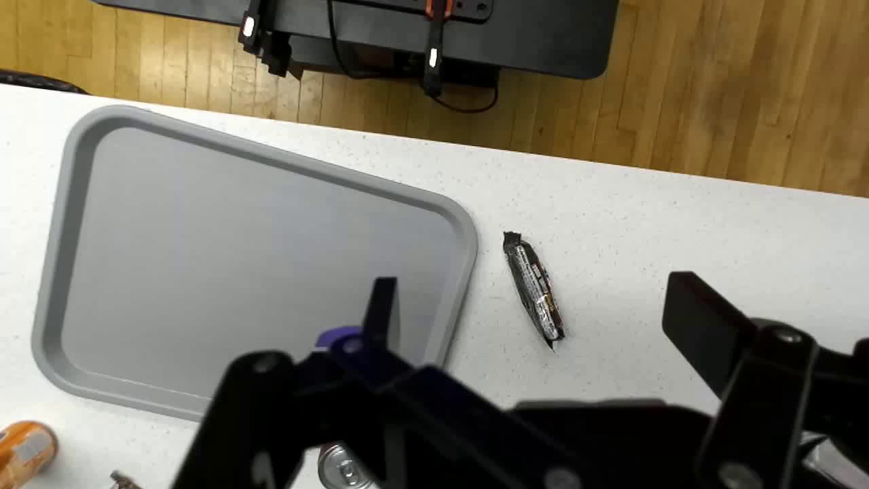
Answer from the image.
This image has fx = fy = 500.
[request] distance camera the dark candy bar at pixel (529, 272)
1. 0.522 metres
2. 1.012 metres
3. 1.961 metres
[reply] 1.
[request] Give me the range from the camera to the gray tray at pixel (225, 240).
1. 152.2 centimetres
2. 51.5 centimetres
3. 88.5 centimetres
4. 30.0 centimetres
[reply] 2.
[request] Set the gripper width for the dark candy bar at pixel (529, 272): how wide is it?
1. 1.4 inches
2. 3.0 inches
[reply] 1.
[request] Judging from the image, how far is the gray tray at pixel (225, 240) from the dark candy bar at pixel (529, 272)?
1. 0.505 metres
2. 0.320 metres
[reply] 2.
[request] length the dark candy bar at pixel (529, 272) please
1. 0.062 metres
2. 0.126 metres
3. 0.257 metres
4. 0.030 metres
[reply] 2.
